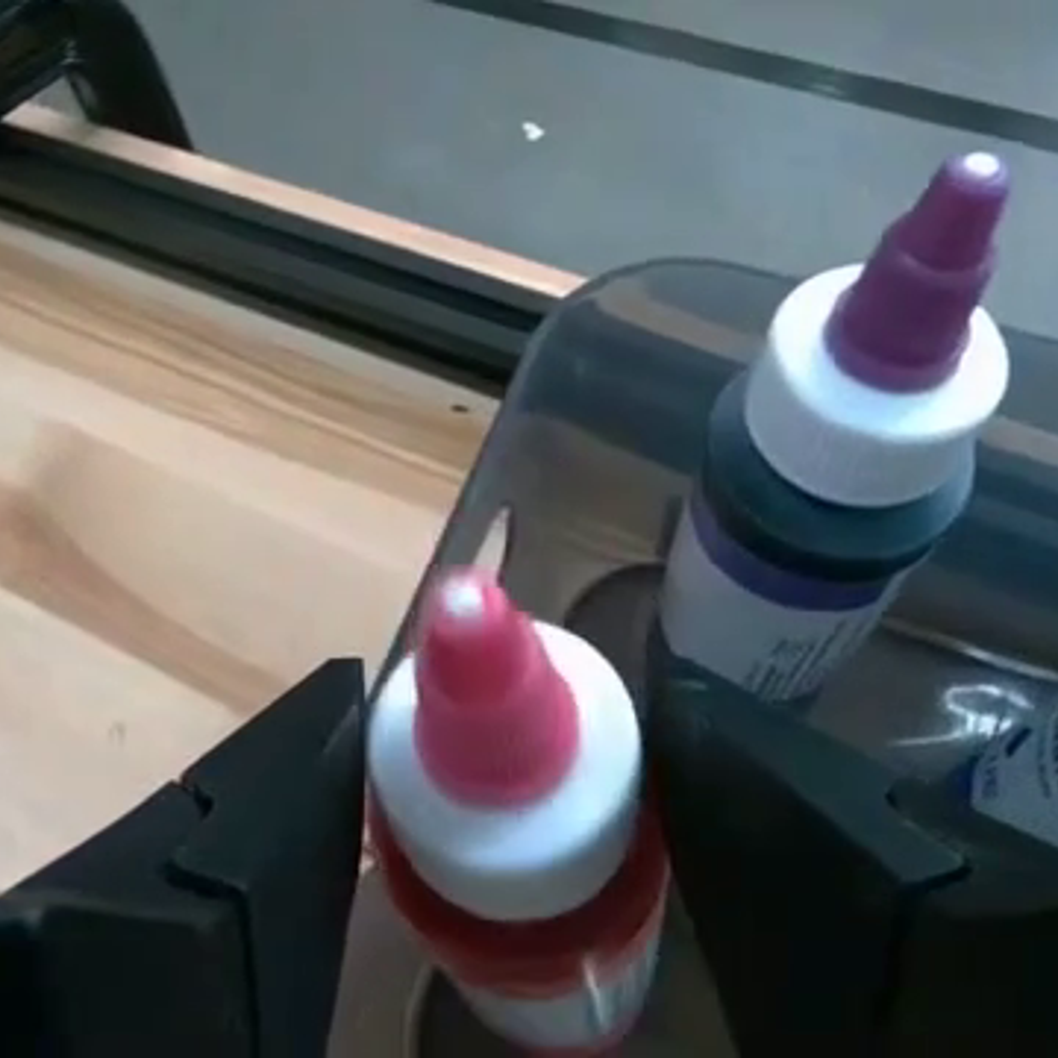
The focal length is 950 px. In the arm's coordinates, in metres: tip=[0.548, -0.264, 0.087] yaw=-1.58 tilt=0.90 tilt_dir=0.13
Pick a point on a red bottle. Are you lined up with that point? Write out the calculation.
Red bottle: pixel (506, 794)
Spot straight below the gripper: (517, 694)
Gap right in the image ≈ 0.000 m
Gap up in the image ≈ -0.017 m
Image right, in the arm's axes = (cos(yaw), sin(yaw)) = (cos(-1.58), sin(-1.58)) = (-0.009, -1.000)
Image up, in the arm's axes = (-sin(yaw), cos(yaw)) = (1.000, -0.009)
Move = gap right × image right + gap up × image up = 0.000 × (-0.009, -1.000) + (-0.017) × (1.000, -0.009) = (-0.017, 0.000) m
Target = tip + move = (0.548, -0.264) + (-0.017, 0.000) = (0.531, -0.264) m
Distance to move = √((-0.017)² + 0.000²) = 0.017 m
Lined up (within 0.02 m)? 0.017 < 0.02, so yes
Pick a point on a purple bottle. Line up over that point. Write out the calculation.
Purple bottle: pixel (839, 483)
Spot straight below the gripper: (517, 694)
Gap right in the image ≈ 0.040 m
Gap up in the image ≈ 0.023 m
Image right, in the arm's axes = (cos(yaw), sin(yaw)) = (cos(-1.58), sin(-1.58)) = (-0.009, -1.000)
Image up, in the arm's axes = (-sin(yaw), cos(yaw)) = (1.000, -0.009)
Move = gap right × image right + gap up × image up = 0.040 × (-0.009, -1.000) + 0.023 × (1.000, -0.009) = (0.023, -0.040) m
Target = tip + move = (0.548, -0.264) + (0.023, -0.040) = (0.571, -0.304) m
Distance to move = √(0.023² + (-0.040)²) = 0.046 m
Lined up already (within 0.02 m)? 0.046 ≥ 0.02, so no
